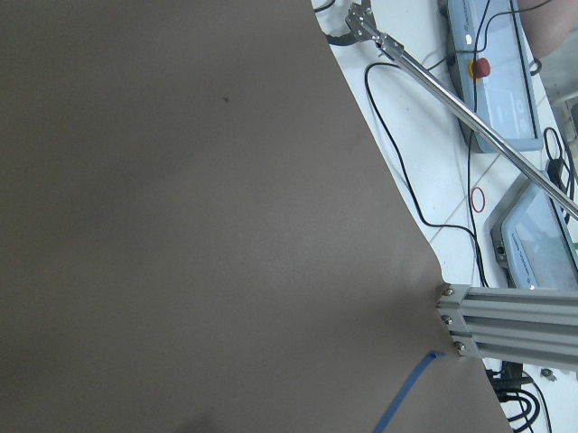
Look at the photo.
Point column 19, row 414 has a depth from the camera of 7.6 inches.
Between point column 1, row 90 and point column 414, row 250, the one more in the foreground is point column 1, row 90.
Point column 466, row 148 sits 26.2 inches from the camera.
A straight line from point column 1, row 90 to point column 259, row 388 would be 8.7 inches long.
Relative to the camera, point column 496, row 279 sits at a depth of 26.8 inches.
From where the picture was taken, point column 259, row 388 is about 10.6 inches away.
